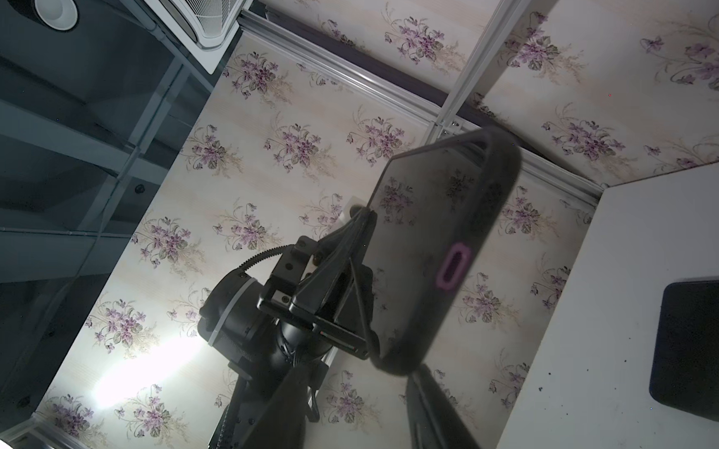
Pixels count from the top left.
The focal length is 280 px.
Question: What is the depth value of the point at (282, 360)? Tell me briefly.
Answer: Estimated at 26.7 centimeters.

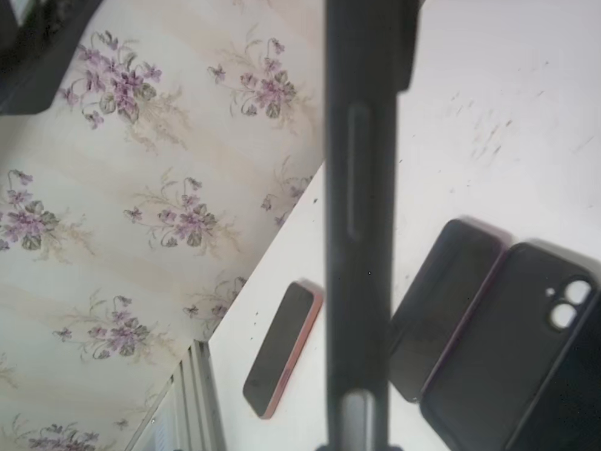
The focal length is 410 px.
Question: What is the depth value of the point at (253, 141)? Tell me briefly.
Answer: Estimated at 66.8 centimeters.

